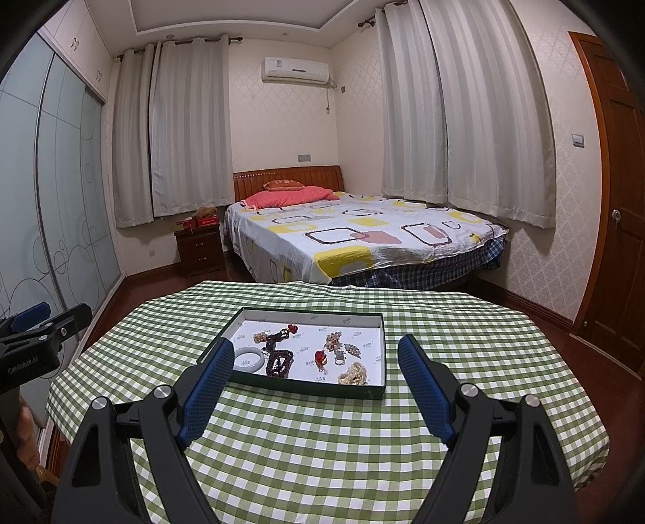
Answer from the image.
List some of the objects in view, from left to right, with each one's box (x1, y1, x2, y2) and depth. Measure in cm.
- bed: [48, 282, 609, 524], 25.9 cm
- gray curtain: [150, 35, 234, 216], 203.0 cm
- wooden nightstand: [174, 225, 225, 277], 220.3 cm
- shallow jewelry box: [219, 308, 387, 399], 48.4 cm
- bed: [225, 166, 508, 290], 91.7 cm
- red pillow: [241, 186, 339, 209], 226.9 cm
- white air conditioner: [262, 57, 329, 85], 207.6 cm
- red pillow: [263, 179, 305, 191], 238.7 cm
- gray curtain: [376, 0, 447, 204], 179.1 cm

